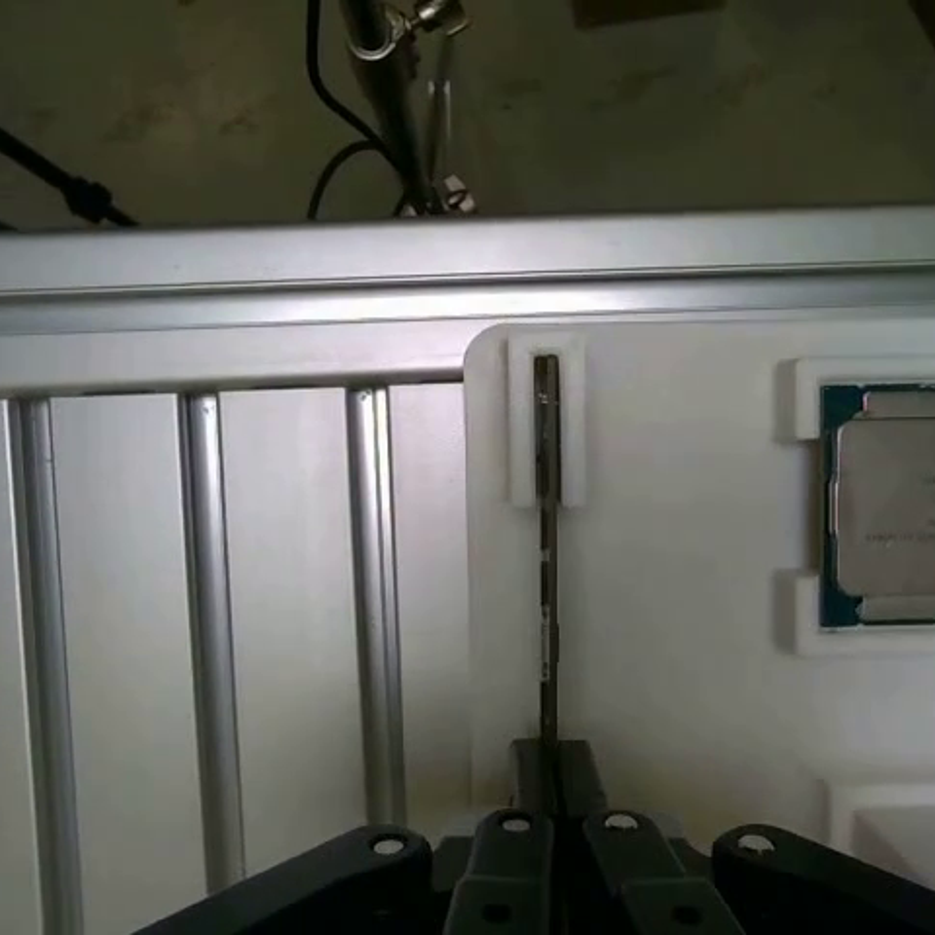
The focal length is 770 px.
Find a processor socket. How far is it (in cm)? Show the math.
Position in the image: (928, 526)
Edge pixels: (927, 386), (927, 622)
Span in the image = 622 − 386 = 236 px
Actual span ≈ 5.0 cm
Depth = focal length × actual span / span in the image = 770 × 5.0 / 236 = 16.3 cm
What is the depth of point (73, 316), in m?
0.176
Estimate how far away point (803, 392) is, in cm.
16.1
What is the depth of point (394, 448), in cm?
17.9
